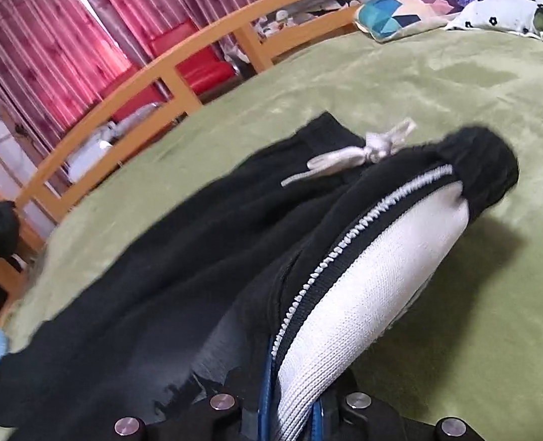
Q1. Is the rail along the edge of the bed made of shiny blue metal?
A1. No, the rail looks like light brown wood.

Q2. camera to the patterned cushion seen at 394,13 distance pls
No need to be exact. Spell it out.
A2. twenty-eight inches

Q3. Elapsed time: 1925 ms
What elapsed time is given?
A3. 1925 ms

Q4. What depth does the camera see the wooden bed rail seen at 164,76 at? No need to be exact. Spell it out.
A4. thirty-five inches

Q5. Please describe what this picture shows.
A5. A black garment with a white section and a drawstring lies on a green bed cover, with part of it raised near the gripper, and a wooden rail and pink curtains are behind it.

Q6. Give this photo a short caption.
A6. Black garment on a bed

